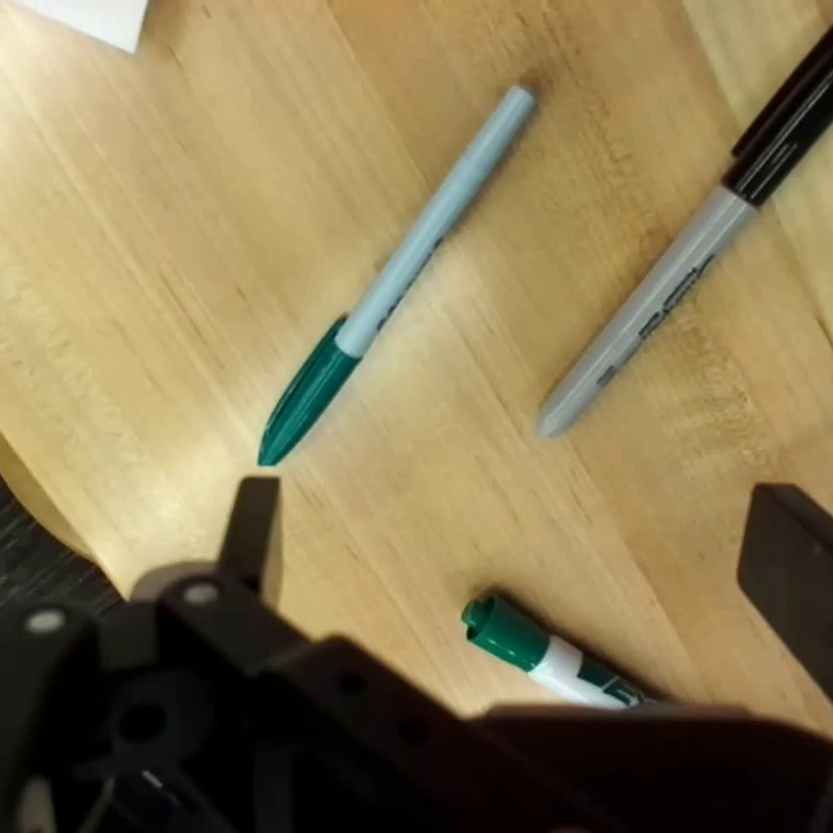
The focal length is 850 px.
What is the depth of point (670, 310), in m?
0.237
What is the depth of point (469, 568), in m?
0.296
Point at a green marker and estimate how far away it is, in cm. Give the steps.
Location: (341, 348)
Edges: (259, 464), (526, 90)
Apparent size = sqrt((526 - 259)^2 + (464 - 90)^2) = 460 px
Real size: about 14.1 cm
Distance from the camera = focal length * real size / apparent size = 850 * 14.1 / 460 = 26.1 cm
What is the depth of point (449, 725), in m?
0.083
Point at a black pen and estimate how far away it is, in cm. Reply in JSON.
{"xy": [815, 94], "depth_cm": 20.5}
